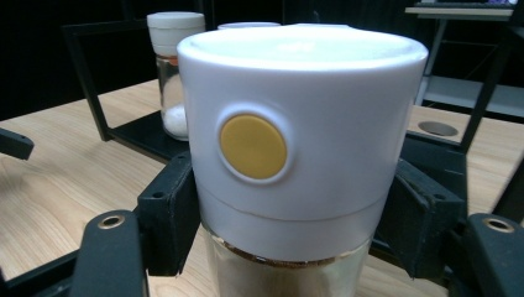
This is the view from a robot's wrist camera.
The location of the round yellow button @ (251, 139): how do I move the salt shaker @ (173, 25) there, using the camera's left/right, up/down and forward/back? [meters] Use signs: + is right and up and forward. (0.082, -0.116, -0.210)
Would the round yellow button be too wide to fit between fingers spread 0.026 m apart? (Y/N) N.
